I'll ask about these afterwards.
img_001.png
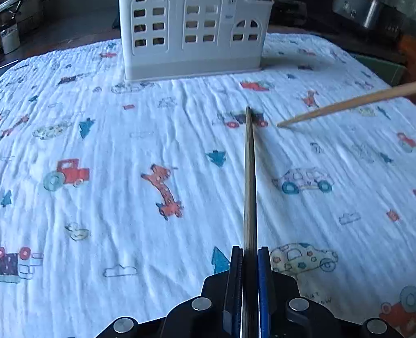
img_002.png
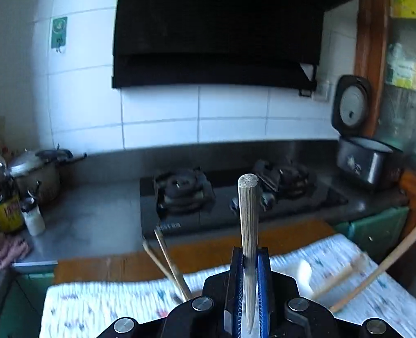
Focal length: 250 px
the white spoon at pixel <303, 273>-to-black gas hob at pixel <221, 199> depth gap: 54 cm
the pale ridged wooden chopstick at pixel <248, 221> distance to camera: 10 cm
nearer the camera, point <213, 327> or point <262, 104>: point <213, 327>
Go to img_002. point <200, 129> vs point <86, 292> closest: point <86, 292>
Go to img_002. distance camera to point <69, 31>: 81 cm
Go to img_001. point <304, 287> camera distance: 13 cm
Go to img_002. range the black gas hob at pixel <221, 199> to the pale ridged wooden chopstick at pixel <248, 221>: 79 cm
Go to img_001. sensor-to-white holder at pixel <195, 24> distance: 27 cm
